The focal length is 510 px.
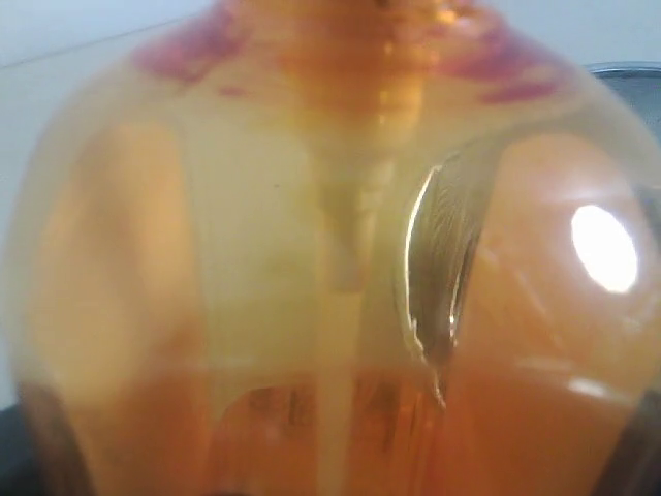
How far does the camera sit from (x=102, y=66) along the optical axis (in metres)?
0.41

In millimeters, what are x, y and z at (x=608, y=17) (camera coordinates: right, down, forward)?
(215, -160, 395)

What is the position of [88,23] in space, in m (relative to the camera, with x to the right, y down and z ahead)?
(-0.187, -0.157, 0.400)

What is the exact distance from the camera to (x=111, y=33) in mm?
414

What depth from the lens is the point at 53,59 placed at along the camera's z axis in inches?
16.25

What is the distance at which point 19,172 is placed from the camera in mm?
352

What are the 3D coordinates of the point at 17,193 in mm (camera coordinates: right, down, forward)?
(-208, -21, 343)

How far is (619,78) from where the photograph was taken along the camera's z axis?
0.29 m

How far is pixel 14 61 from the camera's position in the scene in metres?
0.41

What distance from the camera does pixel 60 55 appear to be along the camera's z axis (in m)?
0.41

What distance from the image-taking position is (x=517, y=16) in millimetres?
403

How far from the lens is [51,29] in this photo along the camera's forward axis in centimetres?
39.4
